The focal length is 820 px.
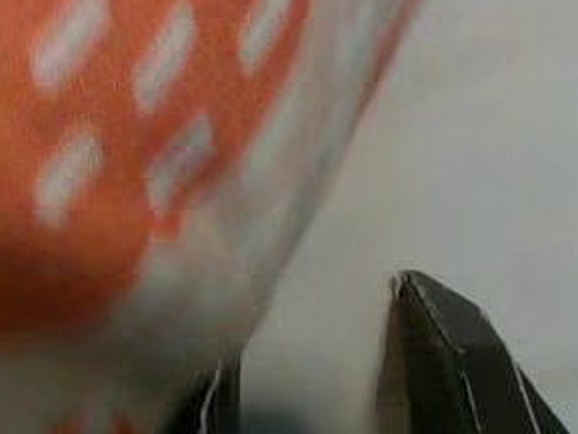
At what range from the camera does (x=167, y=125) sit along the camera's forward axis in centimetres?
6.6

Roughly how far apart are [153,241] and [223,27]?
1.8 cm

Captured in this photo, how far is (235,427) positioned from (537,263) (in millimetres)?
52

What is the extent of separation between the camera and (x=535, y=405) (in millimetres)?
86

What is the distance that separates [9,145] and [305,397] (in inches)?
2.35

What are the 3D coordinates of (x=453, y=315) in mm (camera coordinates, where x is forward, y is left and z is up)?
(94, -18, -11)

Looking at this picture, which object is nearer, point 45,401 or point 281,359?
point 45,401

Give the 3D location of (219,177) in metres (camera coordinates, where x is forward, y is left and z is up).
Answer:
(0.073, 0.006, 0.004)

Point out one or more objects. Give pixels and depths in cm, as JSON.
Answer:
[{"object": "pillow", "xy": [31, 99], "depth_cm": 5.9}]

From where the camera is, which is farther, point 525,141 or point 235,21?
point 525,141

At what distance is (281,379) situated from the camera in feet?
0.351

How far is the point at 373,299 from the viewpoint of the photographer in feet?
0.364

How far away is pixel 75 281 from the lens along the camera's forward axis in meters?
0.060

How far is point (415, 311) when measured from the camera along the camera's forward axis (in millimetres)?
96

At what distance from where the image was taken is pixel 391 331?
4.28 inches

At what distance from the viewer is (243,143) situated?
0.237 ft

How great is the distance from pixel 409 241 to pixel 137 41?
0.062 metres

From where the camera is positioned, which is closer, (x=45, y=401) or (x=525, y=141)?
(x=45, y=401)
